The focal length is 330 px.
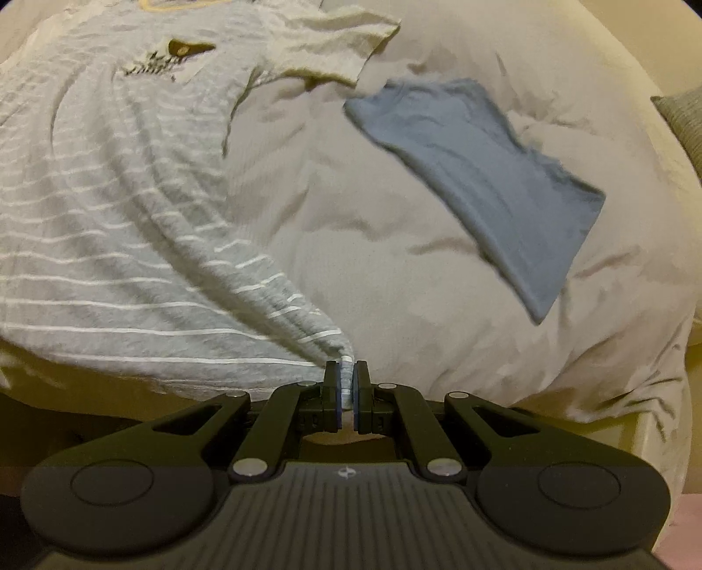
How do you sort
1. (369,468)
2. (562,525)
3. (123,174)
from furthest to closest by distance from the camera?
(123,174), (369,468), (562,525)

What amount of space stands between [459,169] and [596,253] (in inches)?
6.88

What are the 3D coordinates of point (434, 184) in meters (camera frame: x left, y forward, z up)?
(-0.066, 0.262, 0.098)

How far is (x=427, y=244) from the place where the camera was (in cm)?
23.9

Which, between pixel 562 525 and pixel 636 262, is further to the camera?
pixel 636 262

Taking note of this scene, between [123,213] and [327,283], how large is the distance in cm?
13.7

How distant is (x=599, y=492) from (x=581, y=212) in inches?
14.05

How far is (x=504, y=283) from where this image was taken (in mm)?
253

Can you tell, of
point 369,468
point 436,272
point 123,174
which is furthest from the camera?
point 436,272

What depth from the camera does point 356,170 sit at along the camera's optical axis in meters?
0.24

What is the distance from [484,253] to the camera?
10.18 inches

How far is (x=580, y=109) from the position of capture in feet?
1.17

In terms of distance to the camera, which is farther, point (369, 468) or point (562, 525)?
point (369, 468)

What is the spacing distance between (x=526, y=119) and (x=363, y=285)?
0.35m

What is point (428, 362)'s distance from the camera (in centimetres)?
21.5

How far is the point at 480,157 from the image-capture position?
0.30 m

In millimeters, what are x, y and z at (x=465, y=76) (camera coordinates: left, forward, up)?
(-136, 327, 280)

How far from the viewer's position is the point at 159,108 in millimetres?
196

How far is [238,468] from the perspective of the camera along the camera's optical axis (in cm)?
5.4

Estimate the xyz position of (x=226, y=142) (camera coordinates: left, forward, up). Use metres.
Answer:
(0.100, 0.217, 0.121)

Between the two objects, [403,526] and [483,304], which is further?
[483,304]

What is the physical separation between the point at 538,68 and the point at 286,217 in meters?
0.45

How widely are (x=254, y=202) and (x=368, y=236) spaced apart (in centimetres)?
8.2
